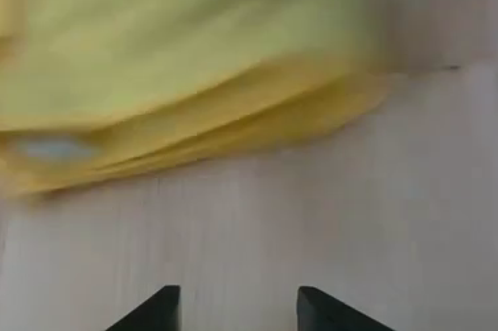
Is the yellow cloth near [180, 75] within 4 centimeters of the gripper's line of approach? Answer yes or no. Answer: No
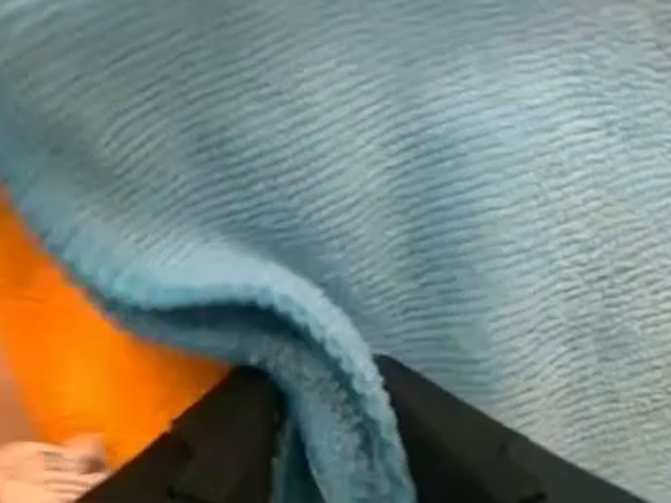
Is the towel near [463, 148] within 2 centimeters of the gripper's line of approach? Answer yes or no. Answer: No
